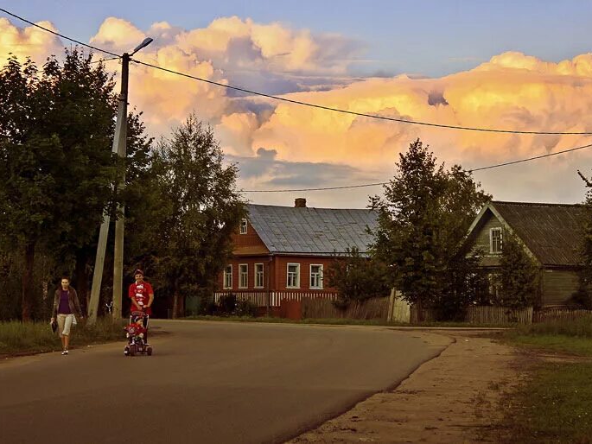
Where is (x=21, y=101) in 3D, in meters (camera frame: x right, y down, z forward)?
(-7.64, -3.35, 25.77)

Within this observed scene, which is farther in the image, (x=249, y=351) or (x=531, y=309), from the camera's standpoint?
(x=531, y=309)

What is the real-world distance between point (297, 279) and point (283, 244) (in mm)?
2759

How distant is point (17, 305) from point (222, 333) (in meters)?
6.95

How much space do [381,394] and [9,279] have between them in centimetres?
1898

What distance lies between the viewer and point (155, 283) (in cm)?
5626

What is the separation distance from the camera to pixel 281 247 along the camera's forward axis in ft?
219

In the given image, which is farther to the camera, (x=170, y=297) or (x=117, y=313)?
(x=170, y=297)

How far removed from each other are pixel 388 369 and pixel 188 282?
39.7m

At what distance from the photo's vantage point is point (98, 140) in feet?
88.7

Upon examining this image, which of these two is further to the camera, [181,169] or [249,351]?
[181,169]

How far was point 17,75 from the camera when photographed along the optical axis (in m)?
25.8

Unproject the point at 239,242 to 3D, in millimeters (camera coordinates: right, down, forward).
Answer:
(-4199, 1519, 69509)

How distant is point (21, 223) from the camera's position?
25083 millimetres

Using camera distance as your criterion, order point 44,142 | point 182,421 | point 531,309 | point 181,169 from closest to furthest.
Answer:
point 182,421 < point 44,142 < point 531,309 < point 181,169

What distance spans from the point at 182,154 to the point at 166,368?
135ft

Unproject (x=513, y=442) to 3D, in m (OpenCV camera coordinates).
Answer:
(2.08, 2.11, 8.94)

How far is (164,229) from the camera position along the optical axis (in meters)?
56.3

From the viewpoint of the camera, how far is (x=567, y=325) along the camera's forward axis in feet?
105

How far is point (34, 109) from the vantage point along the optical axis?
25.9 metres

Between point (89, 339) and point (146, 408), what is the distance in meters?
14.5

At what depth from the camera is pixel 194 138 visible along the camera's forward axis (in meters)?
58.0

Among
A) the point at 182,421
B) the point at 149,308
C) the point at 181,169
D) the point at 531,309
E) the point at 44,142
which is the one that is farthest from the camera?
the point at 181,169
